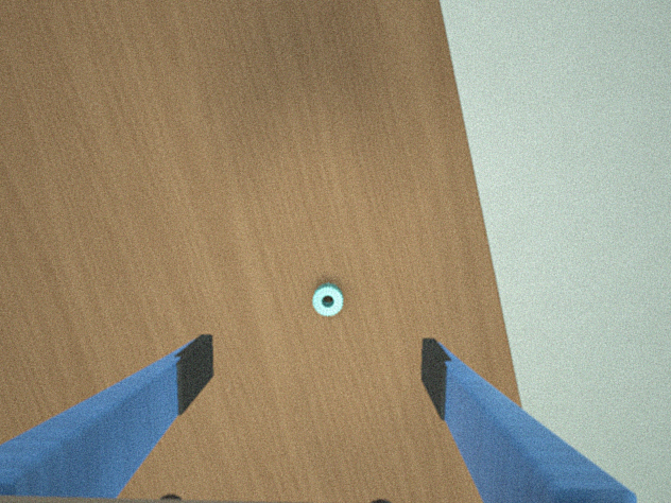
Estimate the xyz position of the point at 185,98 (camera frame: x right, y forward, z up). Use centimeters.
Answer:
(-13.6, 30.5, 13.9)

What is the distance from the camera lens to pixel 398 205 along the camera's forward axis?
313 mm

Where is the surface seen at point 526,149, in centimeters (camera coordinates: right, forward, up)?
(53.1, 93.6, 28.5)

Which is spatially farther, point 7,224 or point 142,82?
point 7,224

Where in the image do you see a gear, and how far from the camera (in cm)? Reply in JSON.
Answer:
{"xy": [328, 306], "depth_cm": 31.9}

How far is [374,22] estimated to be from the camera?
0.952ft

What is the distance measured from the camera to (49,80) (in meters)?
0.31

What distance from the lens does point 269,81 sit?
30.0 centimetres

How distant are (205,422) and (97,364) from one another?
12.7cm

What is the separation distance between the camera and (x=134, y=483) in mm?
368

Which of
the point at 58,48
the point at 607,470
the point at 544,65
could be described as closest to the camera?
the point at 58,48

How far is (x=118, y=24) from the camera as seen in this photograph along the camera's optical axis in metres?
0.30

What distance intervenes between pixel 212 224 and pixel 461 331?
262 mm

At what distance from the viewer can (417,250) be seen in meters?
0.32

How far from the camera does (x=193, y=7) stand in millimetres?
293

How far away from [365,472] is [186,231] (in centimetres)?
30.9

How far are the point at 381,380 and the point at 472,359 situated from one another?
9.3 cm
